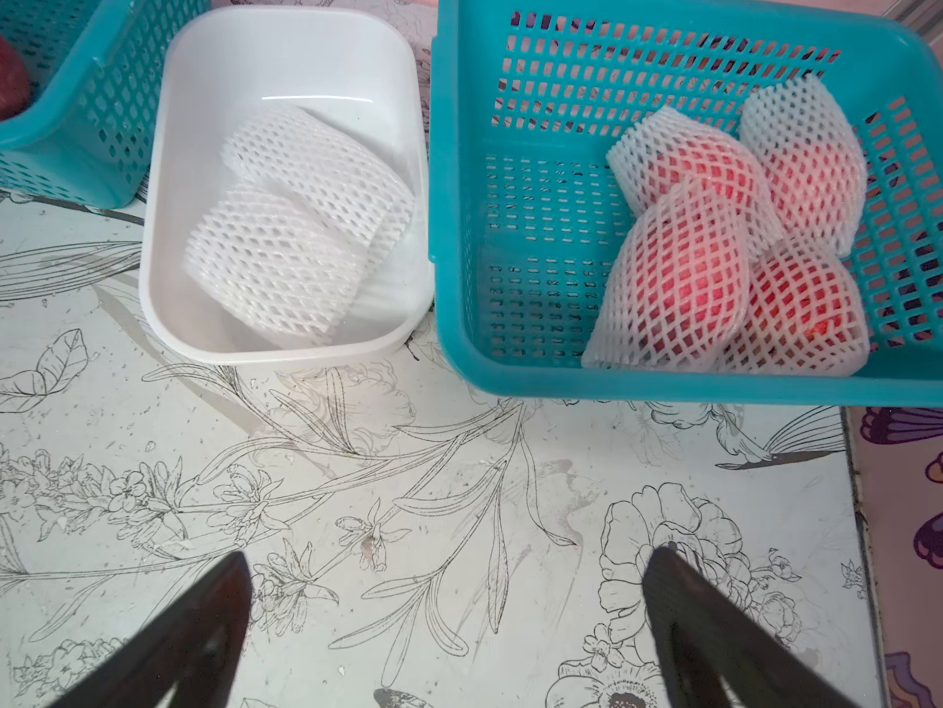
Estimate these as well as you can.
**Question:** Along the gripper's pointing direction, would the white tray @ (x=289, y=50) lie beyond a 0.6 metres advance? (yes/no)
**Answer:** No

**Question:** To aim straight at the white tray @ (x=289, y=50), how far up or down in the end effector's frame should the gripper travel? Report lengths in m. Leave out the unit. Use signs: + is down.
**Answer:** -0.142

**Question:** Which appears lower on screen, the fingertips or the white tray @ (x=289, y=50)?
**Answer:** The fingertips

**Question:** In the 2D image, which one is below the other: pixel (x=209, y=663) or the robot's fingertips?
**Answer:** Pixel (x=209, y=663)

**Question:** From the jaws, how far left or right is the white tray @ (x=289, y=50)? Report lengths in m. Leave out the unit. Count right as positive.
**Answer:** -0.125

